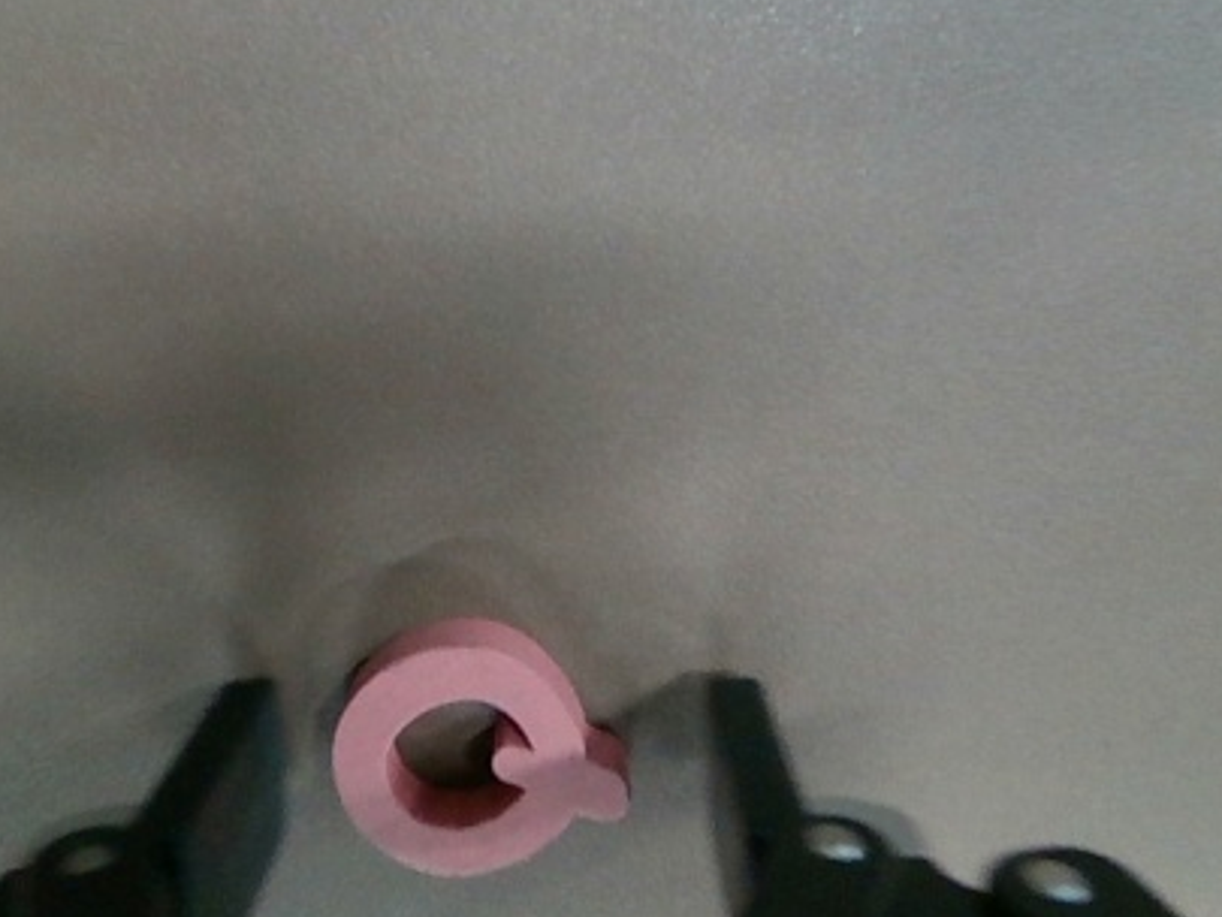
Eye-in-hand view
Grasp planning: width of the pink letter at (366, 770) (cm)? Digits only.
3.4
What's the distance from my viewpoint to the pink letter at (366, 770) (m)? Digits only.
0.150
